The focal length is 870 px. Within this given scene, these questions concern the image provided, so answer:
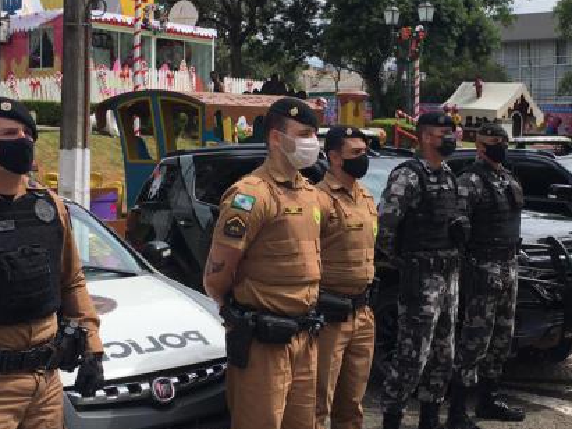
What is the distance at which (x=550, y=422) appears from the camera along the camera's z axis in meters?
5.48

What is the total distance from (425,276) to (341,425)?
92cm

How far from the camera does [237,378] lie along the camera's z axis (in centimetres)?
353

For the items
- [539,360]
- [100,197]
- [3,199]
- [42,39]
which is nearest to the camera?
[3,199]

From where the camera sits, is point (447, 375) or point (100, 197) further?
point (100, 197)

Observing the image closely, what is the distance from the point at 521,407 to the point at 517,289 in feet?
3.07

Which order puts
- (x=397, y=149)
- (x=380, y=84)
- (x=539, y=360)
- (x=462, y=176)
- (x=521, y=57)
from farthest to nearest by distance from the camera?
(x=521, y=57), (x=380, y=84), (x=397, y=149), (x=539, y=360), (x=462, y=176)

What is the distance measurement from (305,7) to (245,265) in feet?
124

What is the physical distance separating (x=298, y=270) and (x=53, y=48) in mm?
27976

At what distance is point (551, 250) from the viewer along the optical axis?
5830mm

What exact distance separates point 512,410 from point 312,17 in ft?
118

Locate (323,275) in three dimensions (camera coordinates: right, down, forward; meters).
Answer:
(0.18, 0.29, 4.21)

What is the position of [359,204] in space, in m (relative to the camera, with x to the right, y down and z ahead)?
(0.37, -0.05, 4.36)

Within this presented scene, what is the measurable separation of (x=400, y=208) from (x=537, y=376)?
2.65 meters

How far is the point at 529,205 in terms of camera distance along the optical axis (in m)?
8.58

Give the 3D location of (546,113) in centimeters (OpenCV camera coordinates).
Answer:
(1760, -680, 5734)

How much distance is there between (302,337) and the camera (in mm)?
3647

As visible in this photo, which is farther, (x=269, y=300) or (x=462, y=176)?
(x=462, y=176)

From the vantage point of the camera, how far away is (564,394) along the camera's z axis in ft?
20.1

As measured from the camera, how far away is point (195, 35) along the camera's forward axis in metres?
31.9

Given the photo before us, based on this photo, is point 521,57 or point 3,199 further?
point 521,57

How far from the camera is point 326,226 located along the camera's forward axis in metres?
4.23

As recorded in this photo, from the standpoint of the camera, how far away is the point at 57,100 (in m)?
29.1
